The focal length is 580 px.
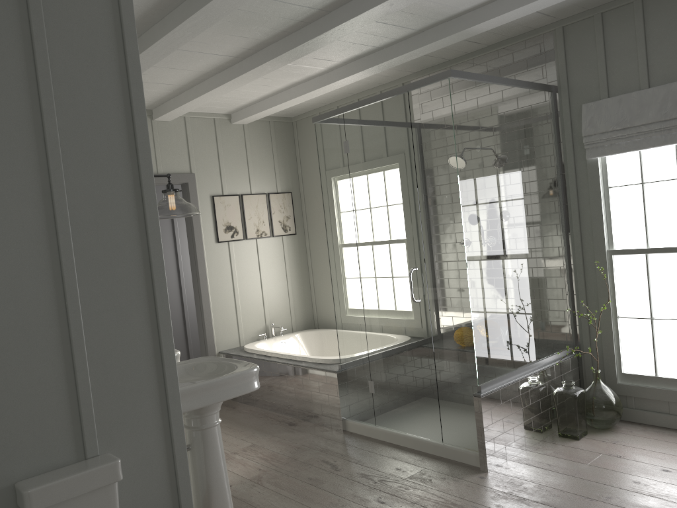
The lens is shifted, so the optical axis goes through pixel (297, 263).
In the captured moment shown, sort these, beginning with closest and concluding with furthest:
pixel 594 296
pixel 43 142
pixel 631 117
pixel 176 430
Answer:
pixel 43 142
pixel 176 430
pixel 631 117
pixel 594 296

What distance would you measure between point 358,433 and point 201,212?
2.57 m

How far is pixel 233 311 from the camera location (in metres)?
5.80

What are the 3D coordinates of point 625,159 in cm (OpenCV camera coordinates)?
(217, -69, 386)

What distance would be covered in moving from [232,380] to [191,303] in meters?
4.40

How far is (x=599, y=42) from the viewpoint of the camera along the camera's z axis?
12.6 ft

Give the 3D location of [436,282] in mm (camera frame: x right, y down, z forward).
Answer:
(860, 118, 3632)

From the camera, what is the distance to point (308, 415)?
470 centimetres

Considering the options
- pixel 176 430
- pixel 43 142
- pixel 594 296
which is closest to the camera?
pixel 43 142

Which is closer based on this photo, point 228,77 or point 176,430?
point 176,430

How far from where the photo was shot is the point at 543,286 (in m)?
3.98

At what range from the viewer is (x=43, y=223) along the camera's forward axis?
80.5 inches

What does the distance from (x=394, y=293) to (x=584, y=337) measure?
4.75ft

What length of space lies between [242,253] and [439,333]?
8.92ft

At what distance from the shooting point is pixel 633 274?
3879mm

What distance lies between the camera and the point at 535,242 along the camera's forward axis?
12.9 ft

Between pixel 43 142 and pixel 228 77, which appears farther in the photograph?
pixel 228 77

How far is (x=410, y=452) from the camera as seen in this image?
3.85 meters

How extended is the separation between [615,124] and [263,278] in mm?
3463

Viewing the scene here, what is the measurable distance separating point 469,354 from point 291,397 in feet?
5.94

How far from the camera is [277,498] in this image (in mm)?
3388

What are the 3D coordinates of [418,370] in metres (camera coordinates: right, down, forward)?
(0.79, 0.70, 3.82)

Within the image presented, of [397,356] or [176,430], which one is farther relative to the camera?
[397,356]
